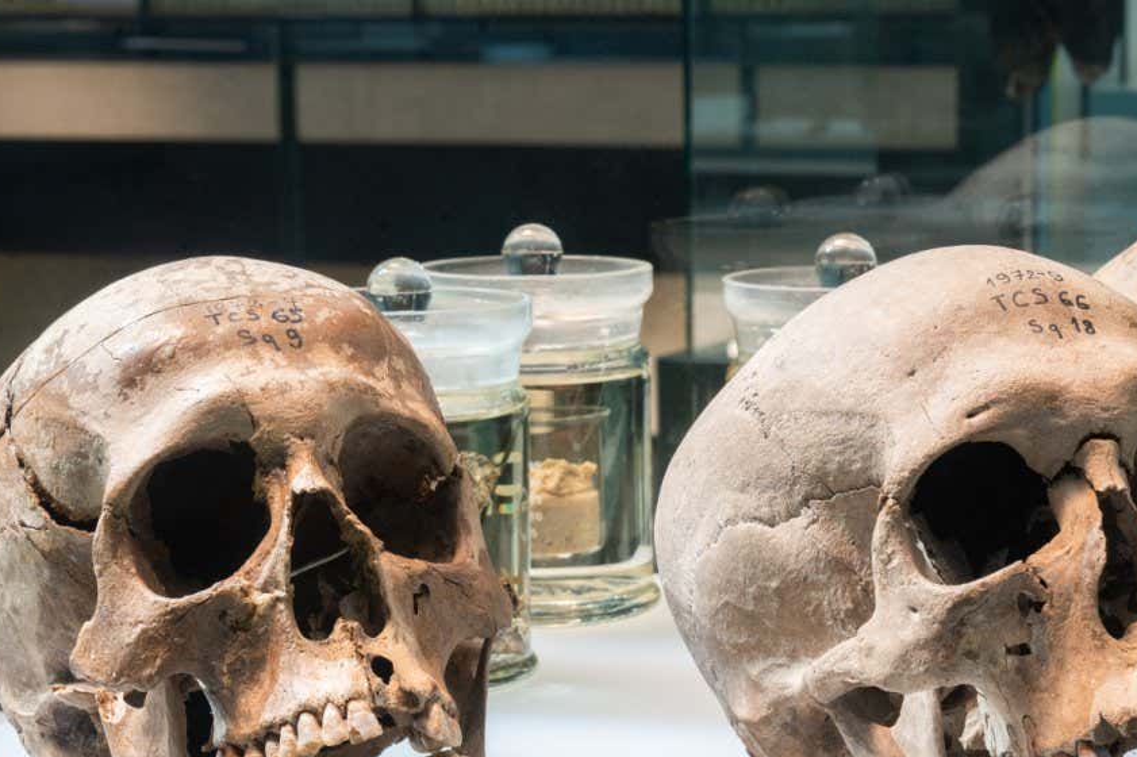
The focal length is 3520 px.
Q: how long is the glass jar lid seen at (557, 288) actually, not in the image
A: From one end to the other, the glass jar lid seen at (557, 288) is roughly 84 mm.
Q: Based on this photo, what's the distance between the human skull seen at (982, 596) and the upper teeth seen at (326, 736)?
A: The straight-line distance between the human skull seen at (982, 596) and the upper teeth seen at (326, 736) is 180 mm.
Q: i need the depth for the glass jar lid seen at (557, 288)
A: From the viewpoint of this photo, the glass jar lid seen at (557, 288) is 1301 mm away.
